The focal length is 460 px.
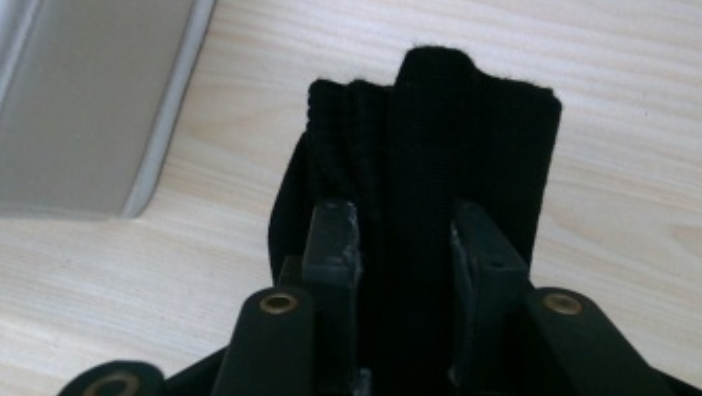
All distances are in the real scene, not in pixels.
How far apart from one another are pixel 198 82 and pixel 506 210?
176 mm

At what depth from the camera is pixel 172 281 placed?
0.731 ft

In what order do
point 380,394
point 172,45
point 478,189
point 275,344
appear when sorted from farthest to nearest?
point 172,45
point 478,189
point 380,394
point 275,344

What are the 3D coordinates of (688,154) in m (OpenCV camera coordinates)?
(0.169, -0.022, 0.225)

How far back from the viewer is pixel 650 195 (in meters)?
0.22

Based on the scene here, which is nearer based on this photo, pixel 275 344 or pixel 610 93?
pixel 275 344

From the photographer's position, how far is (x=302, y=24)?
9.19 inches

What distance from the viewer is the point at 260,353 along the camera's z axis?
0.197 ft

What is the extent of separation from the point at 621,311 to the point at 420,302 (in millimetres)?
177

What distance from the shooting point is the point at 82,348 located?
0.723ft

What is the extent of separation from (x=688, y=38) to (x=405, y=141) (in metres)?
0.22

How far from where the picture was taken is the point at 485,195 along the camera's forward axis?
0.376ft

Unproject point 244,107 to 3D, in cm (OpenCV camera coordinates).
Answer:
(-5.4, -4.5, 23.0)

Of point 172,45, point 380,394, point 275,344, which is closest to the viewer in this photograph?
point 275,344

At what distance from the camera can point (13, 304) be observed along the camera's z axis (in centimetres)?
22.3

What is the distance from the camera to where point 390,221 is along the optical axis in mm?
99

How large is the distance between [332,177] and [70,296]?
18.1 centimetres

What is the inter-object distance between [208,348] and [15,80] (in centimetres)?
14.0

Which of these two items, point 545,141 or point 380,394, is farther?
point 545,141

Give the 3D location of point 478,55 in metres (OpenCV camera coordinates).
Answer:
(0.065, -0.072, 0.231)

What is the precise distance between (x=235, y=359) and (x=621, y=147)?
0.752ft

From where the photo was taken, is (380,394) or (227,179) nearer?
(380,394)

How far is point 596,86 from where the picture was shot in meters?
0.23
